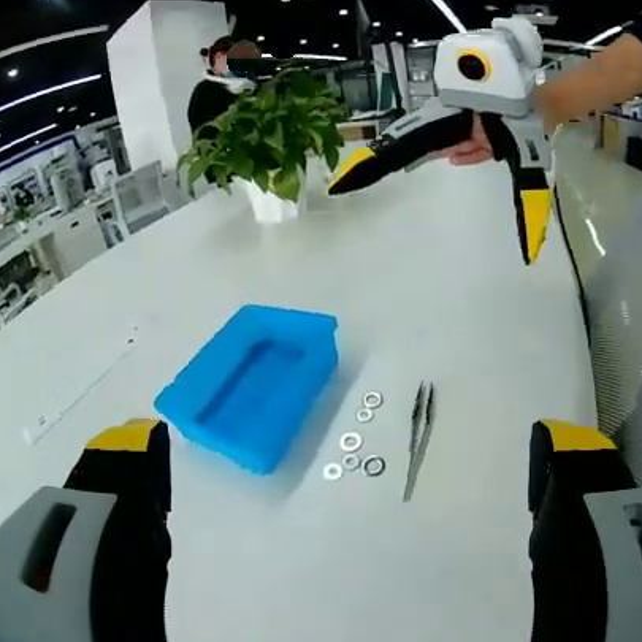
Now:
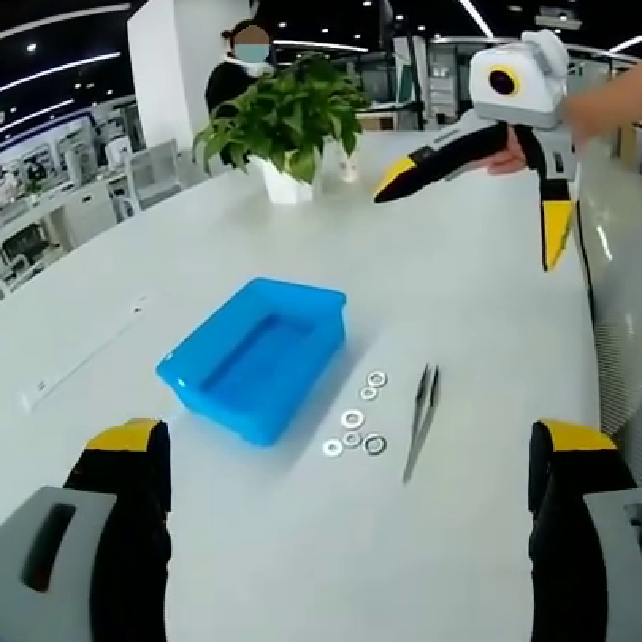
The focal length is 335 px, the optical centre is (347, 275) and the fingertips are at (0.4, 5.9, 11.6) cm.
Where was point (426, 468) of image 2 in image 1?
[426, 485]
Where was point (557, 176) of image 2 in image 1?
[531, 165]
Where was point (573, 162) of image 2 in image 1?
[547, 150]
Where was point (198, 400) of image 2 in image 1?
[197, 431]
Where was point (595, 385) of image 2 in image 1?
[590, 390]
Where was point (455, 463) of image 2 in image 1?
[454, 479]
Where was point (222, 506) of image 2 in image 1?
[225, 533]
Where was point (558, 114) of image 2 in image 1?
[530, 102]
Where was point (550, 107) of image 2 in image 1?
[522, 94]
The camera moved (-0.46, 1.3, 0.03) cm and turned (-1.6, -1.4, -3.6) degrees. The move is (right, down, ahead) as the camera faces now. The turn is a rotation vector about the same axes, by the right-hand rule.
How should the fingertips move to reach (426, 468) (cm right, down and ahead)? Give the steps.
In image 1: (426, 485)
Lens distortion: too large to triangulate
Depth by eye ≈ 21.4 cm
Right of the camera ≈ 5.9 cm
Down from the camera ≈ 14.4 cm
From the fingertips = (right, down, depth) - fingertips = (5.9, 14.4, 21.4) - (0.4, 5.9, 11.6) = (5.5, 8.5, 9.8) cm
Between the fingers? no
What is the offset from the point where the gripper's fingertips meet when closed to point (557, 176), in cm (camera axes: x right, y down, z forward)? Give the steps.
In image 1: (531, 165)
Lens distortion: too large to triangulate
Depth by eye ≈ 21.3 cm
Right of the camera ≈ 16.1 cm
Down from the camera ≈ -7.6 cm
From the fingertips = (right, down, depth) - fingertips = (16.1, -7.6, 21.3) - (0.4, 5.9, 11.6) = (15.7, -13.5, 9.7) cm
Between the fingers? no
